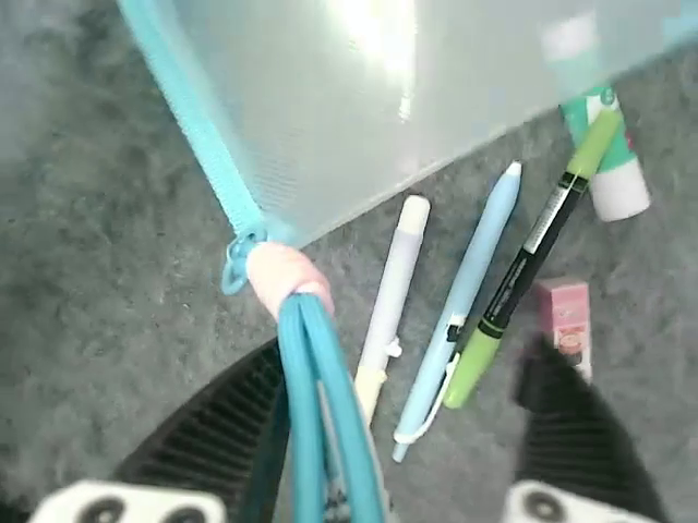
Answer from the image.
does the camera sit more than 0.35 m from the glue stick at (604, 162)
True or false? false
The spot at (370, 385) and the spot at (141, 501): distance? About 0.150 m.
Depth of the pouch at (360, 99) from the viewer? The pouch at (360, 99) sits about 0.199 m away.
Does the pink eraser at (567, 323) lie beyond 0.13 m of the camera? True or false? true
Tell which is farther away: the spot at (298, 408) or the white pen at (390, 301). Looks like the white pen at (390, 301).
Any idea how far the pink eraser at (567, 323) is from the glue stick at (604, 162)? That's roughly 0.068 m.
